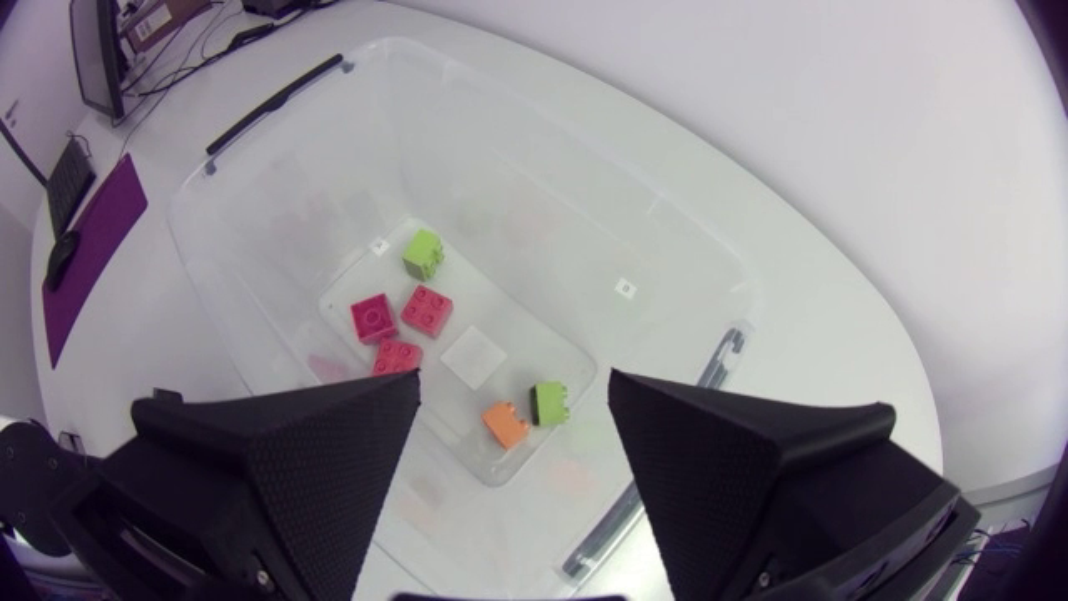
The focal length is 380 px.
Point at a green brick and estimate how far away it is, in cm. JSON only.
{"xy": [424, 256], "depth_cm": 30.4}
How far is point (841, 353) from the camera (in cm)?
32.8
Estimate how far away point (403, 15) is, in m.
0.536
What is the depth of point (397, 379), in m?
0.093
